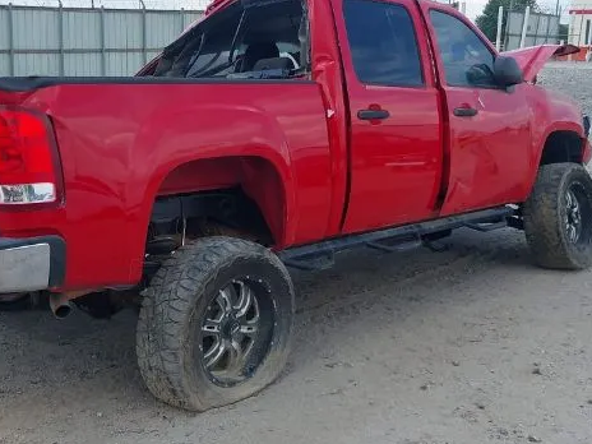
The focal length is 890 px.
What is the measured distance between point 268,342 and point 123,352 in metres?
0.91

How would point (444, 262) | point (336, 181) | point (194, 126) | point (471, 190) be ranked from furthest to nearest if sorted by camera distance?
point (444, 262) > point (471, 190) > point (336, 181) > point (194, 126)

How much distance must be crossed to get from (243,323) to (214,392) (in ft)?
1.38

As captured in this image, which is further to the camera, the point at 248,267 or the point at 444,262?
the point at 444,262

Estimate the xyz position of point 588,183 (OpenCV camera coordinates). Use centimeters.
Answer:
(226, -30, 692)

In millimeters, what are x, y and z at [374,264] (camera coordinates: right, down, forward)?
(596, 324, 6776)

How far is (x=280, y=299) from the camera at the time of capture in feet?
14.6

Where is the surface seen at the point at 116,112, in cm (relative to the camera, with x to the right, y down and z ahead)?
(-74, -45, 366)

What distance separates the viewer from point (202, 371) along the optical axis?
4073mm

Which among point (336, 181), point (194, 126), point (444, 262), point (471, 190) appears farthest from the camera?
point (444, 262)

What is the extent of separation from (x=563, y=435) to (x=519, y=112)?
2821 millimetres

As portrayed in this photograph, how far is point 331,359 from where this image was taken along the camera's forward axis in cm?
485

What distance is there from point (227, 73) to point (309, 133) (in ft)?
4.00

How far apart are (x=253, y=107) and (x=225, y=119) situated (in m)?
0.20

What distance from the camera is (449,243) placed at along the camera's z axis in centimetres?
756

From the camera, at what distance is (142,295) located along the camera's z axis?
413 centimetres

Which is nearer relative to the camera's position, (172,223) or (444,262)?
(172,223)

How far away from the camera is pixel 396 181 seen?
5129 mm

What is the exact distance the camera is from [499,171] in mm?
6023

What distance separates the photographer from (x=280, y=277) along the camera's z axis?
4.43 meters

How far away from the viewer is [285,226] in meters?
4.55

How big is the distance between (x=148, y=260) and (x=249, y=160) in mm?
712

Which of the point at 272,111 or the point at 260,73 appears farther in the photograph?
the point at 260,73
